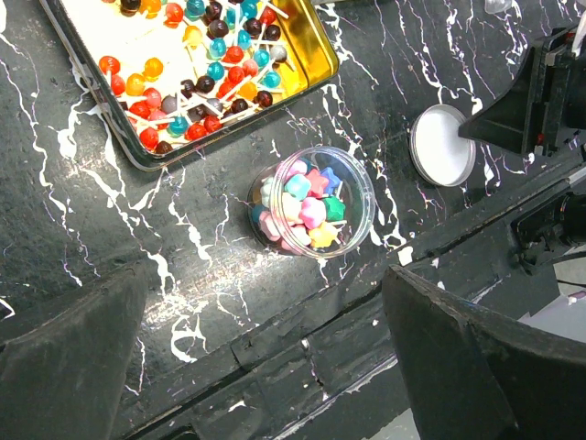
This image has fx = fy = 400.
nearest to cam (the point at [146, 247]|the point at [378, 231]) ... The point at [146, 247].
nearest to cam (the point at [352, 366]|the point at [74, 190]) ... The point at [74, 190].
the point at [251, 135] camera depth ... 13.1 inches.
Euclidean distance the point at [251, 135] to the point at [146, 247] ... 4.9 inches.
